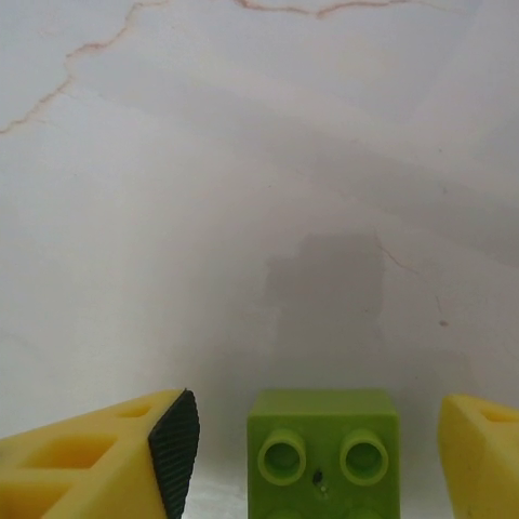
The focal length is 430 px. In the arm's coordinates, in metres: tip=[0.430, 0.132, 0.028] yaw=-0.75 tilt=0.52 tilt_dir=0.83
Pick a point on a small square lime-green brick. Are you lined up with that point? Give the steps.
Small square lime-green brick: at (320, 449)
Where the gripper would land: (316, 411)
Error right in the picture ≈ 0.001 m
Error up in the picture ≈ -0.006 m
Picture right, in the arm's axes = (cos(yaw), sin(yaw)) = (cos(-0.75), sin(-0.75)) = (0.732, -0.682)
Picture up, in the arm's axes = (-sin(yaw), cos(yaw)) = (0.682, 0.732)
Move = error right · picture right + error up · picture up = 0.001 · (0.732, -0.682) + (-0.006) · (0.682, 0.732) = (-0.003, -0.005) m
New position = tip + move = (0.430, 0.132) + (-0.003, -0.005) = (0.427, 0.127) m
Distance to move = √((-0.003)² + (-0.005)²) = 0.006 m
Lined up (within 0.02 m)? 0.006 < 0.02, so yes
